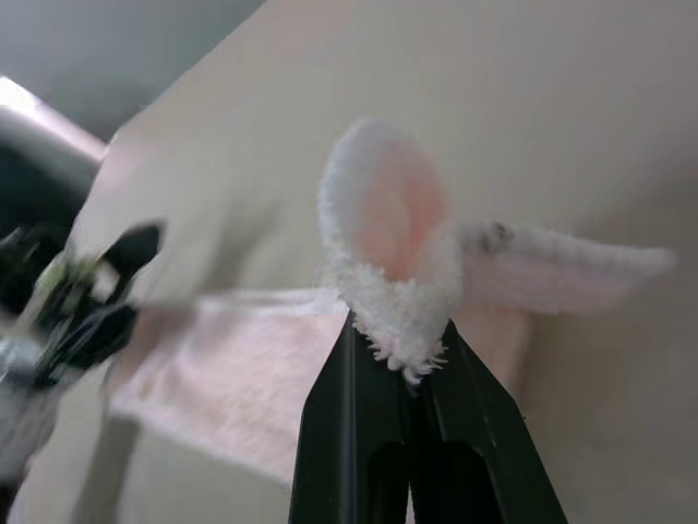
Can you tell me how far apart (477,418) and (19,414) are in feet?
1.25

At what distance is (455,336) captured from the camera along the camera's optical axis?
68 millimetres

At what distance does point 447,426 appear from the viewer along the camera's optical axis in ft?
0.19

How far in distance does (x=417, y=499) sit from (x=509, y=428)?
0.69 inches

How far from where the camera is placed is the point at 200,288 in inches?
13.94

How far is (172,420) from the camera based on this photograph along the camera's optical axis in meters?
0.30

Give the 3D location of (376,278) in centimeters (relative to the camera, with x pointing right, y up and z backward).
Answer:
(0.5, -0.3, -7.1)

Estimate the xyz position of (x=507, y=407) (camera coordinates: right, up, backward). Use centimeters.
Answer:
(2.4, -2.2, -6.3)

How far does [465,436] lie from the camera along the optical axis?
5.8 cm

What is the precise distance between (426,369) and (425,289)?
0.01 m

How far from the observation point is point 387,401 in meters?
0.06

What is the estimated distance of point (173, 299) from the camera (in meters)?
0.37

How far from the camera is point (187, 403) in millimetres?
292

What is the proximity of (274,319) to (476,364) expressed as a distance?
0.22 meters

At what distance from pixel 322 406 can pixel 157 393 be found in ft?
1.00

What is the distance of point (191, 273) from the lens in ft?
1.23

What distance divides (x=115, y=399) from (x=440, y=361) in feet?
1.27

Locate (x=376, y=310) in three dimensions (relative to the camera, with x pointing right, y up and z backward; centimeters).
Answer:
(0.5, -0.8, -6.9)
